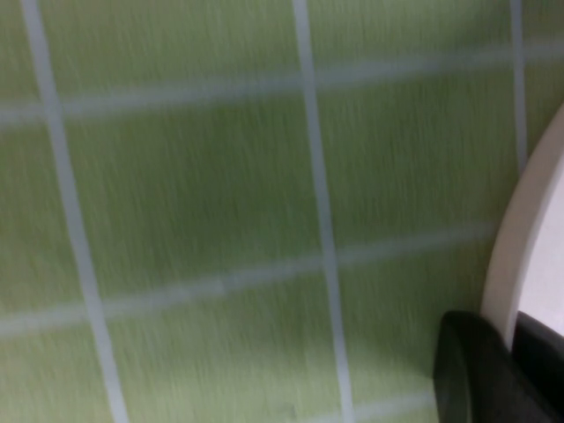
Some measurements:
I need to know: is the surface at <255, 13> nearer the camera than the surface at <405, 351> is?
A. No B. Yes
B

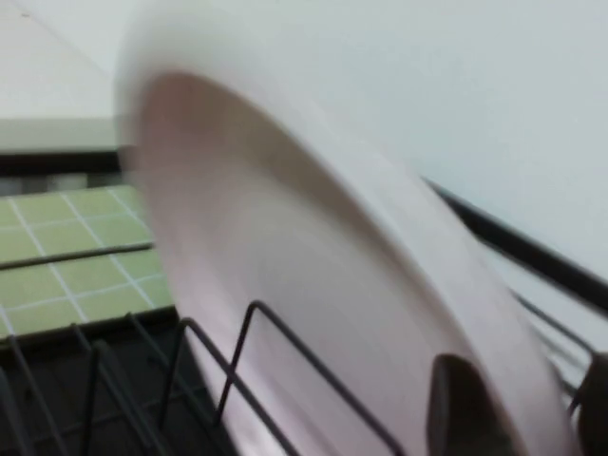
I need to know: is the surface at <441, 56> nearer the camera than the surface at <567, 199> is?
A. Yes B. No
B

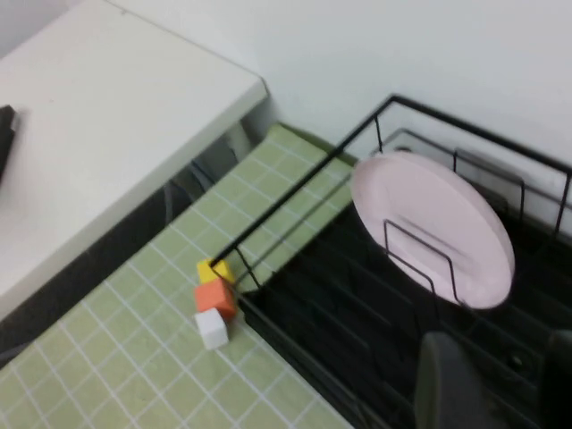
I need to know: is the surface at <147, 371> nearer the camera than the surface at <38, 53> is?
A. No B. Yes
B

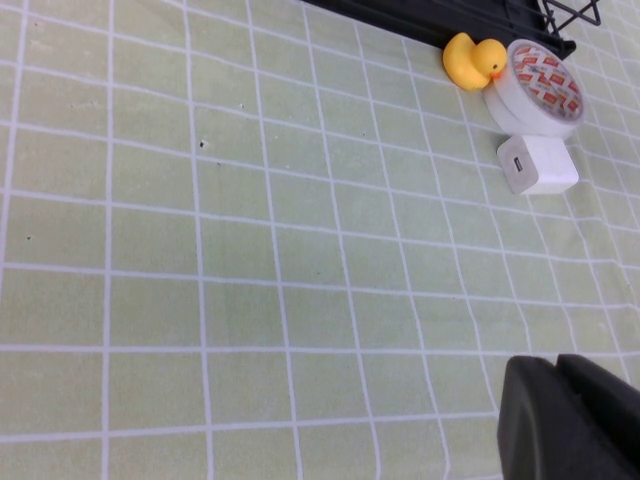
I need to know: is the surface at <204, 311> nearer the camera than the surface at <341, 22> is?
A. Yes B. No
A

